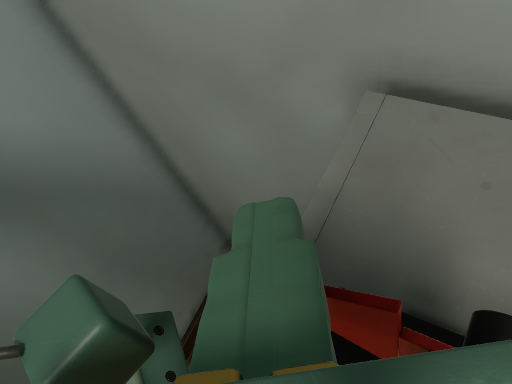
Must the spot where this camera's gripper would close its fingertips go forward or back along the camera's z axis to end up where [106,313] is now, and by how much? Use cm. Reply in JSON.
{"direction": "back", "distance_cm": 4.0}

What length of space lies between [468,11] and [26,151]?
549mm

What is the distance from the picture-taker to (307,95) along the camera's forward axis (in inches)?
18.35

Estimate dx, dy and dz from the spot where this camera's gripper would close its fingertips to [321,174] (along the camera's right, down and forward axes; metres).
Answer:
(0.082, -0.035, 0.453)

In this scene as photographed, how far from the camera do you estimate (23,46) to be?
0.563 metres

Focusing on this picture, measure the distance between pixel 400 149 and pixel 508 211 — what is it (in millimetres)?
86

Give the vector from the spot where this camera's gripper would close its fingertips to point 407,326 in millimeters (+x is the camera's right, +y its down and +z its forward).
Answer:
(86, 69, 119)

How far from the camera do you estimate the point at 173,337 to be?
20.1 cm

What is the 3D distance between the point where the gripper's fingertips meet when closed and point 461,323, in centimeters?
18.7

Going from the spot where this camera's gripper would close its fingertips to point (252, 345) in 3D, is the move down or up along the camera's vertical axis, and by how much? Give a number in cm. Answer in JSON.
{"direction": "down", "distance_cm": 1.9}

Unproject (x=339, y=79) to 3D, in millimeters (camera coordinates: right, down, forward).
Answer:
(77, -104, 420)

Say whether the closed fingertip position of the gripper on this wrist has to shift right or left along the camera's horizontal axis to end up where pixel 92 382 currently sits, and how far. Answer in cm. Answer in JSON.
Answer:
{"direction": "left", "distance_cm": 4.6}

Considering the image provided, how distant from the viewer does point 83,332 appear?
109 mm

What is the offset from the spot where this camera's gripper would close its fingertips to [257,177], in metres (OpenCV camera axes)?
(-0.003, -0.034, 0.569)

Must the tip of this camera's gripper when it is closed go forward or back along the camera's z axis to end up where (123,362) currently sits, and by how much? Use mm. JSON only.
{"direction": "back", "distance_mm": 34}

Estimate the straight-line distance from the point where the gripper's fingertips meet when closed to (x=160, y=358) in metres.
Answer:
0.084

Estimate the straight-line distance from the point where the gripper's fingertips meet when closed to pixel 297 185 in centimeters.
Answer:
52.5

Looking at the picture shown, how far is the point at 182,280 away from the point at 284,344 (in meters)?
0.995

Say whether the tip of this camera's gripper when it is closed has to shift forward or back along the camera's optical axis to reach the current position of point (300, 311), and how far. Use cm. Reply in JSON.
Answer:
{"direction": "back", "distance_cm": 5.9}

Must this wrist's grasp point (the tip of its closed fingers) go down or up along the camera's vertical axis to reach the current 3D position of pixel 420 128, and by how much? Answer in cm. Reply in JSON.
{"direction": "up", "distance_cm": 6.1}
